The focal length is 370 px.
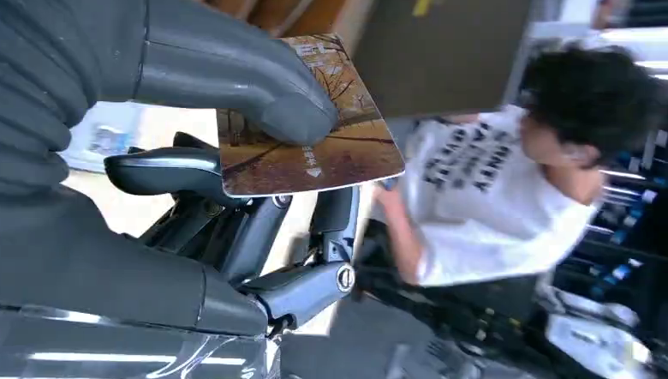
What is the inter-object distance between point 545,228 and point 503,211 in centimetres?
8.7

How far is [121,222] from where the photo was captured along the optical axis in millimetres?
289

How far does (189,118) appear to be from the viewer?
332 mm

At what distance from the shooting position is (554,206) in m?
0.79

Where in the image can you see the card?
[342,160]

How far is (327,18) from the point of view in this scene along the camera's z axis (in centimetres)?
28.5

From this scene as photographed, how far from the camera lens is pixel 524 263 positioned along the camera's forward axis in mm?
815

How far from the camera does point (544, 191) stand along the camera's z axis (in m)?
0.80

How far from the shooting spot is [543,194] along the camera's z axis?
0.80m

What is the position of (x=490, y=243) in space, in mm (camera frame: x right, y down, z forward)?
(346, 119, 828)

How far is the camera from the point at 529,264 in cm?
81.6

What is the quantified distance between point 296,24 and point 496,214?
2.267 feet

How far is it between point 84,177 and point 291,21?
0.634ft

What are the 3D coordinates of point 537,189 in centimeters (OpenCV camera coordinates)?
(43.9, -0.1, 80.8)
